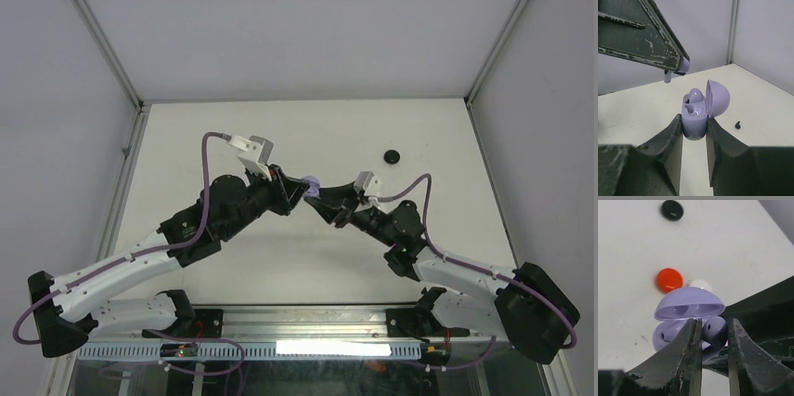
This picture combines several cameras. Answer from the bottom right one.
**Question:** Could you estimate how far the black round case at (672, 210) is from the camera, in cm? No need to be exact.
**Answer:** Around 57 centimetres

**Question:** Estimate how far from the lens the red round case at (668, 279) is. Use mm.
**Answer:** Around 489 millimetres

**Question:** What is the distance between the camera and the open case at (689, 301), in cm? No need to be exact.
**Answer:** Around 17 centimetres

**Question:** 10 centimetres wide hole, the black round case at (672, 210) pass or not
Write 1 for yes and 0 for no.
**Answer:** 1

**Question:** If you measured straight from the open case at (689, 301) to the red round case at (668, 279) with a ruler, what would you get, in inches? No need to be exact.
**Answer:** Around 13 inches

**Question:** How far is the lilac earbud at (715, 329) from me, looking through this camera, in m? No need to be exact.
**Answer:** Around 0.14 metres

